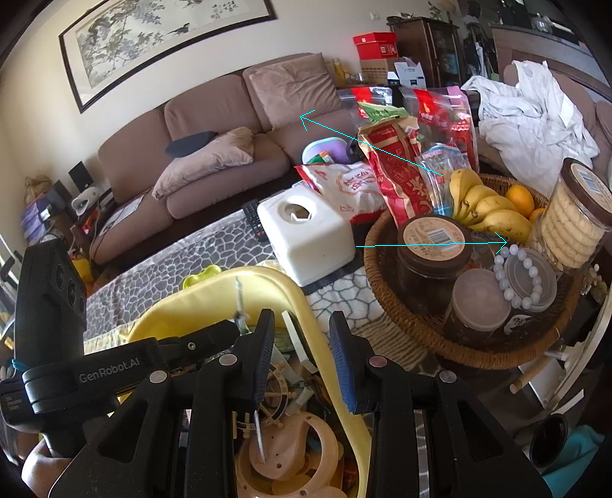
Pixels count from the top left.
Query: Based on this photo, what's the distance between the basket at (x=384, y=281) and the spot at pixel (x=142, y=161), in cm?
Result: approximately 170 cm
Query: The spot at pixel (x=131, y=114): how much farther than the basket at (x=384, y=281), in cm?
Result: approximately 90 cm
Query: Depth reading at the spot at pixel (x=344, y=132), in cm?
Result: approximately 109 cm
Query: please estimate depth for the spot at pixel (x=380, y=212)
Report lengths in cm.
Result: approximately 41 cm
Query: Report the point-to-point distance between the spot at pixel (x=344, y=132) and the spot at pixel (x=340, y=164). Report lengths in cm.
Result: approximately 72 cm
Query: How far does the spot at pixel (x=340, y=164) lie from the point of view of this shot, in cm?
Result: approximately 52 cm
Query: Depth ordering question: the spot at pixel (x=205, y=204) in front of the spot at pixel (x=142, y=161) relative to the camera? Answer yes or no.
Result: yes
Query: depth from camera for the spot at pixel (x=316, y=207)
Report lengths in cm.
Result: approximately 38 cm
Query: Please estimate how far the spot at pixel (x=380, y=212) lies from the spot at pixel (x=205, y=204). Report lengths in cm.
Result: approximately 86 cm
